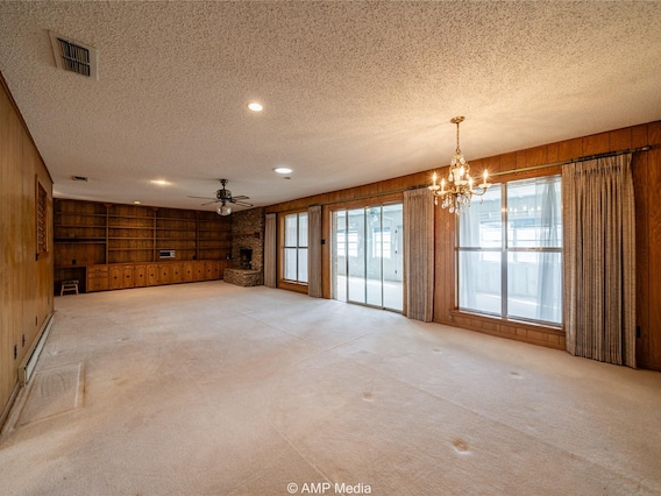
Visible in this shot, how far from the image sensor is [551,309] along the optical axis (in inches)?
153

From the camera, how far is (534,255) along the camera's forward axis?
13.2 ft

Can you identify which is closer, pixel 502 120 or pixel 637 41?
pixel 637 41

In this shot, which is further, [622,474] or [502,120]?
[502,120]

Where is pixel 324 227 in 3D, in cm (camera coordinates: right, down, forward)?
(-18, -54, 735)

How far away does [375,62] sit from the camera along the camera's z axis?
2.02 meters

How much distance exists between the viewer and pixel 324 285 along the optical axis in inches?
289

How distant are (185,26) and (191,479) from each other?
107 inches

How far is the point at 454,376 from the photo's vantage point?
2.97 meters

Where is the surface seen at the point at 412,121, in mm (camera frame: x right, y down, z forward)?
(891, -1373, 3027)

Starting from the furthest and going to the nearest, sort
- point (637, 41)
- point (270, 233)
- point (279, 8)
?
point (270, 233), point (637, 41), point (279, 8)

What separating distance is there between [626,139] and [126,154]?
6547 mm

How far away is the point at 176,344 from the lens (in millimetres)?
3926

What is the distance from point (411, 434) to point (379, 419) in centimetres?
27

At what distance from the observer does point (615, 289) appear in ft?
10.8

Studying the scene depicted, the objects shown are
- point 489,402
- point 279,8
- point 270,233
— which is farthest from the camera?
point 270,233

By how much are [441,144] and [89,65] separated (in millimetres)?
3718

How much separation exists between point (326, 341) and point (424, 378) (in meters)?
1.52

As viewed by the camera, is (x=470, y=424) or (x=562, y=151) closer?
(x=470, y=424)

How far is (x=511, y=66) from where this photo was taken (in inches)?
82.8

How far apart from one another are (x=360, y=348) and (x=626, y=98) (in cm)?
383

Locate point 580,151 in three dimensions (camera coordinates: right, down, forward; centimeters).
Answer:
(322, -124, 360)

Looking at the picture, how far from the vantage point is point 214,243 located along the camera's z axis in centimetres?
1123
